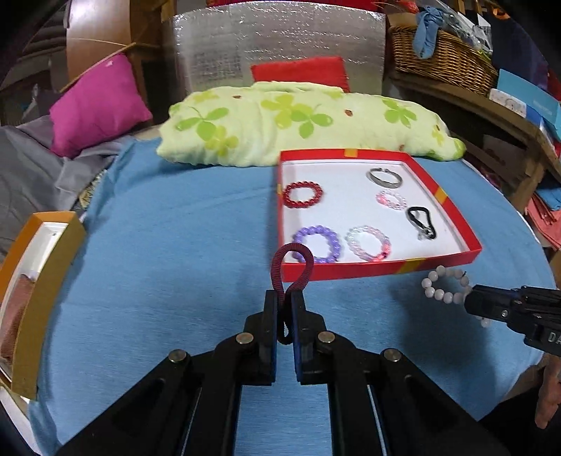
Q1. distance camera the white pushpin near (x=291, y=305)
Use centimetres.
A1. White pushpin not visible.

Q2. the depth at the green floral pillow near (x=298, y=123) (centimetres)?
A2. 39.5

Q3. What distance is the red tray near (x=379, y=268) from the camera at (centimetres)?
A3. 20.2

